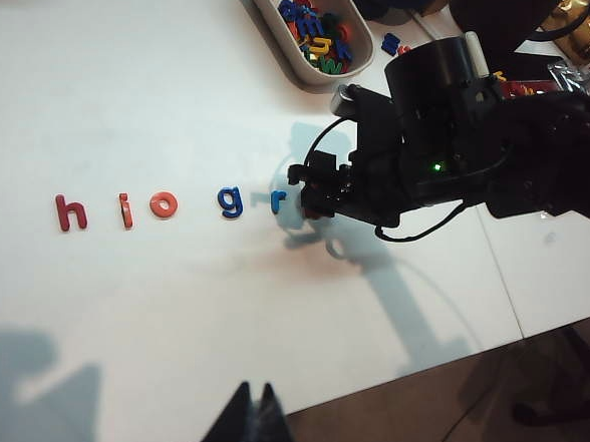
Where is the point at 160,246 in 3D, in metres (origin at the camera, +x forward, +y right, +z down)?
(0.422, -0.125, 0.023)

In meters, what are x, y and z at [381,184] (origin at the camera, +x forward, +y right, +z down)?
(0.380, 0.073, -0.030)

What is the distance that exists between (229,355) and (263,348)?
0.110 feet

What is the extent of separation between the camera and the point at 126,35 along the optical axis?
483 mm

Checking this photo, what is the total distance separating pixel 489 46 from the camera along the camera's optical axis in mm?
762

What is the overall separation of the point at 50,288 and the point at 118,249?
0.061 meters

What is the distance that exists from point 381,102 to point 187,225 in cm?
22.0

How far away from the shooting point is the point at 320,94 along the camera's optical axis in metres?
0.573

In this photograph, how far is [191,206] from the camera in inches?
17.66

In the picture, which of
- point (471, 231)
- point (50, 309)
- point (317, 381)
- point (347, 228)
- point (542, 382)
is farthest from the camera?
point (542, 382)

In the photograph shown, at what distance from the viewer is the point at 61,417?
13.66 inches

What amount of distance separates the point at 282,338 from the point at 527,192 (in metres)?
0.263

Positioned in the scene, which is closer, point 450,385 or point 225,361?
point 225,361

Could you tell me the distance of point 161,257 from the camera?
41.9cm

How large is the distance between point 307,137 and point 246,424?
47.4 cm

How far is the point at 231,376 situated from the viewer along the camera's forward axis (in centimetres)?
40.9

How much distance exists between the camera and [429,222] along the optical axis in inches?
22.75

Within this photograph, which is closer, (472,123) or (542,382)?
(472,123)

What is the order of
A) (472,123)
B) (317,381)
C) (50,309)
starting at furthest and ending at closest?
(317,381) → (50,309) → (472,123)

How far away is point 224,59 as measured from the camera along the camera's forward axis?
52.7 cm

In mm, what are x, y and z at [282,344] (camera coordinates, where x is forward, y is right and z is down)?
(439, -12, 119)

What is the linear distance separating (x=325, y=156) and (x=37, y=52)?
291mm
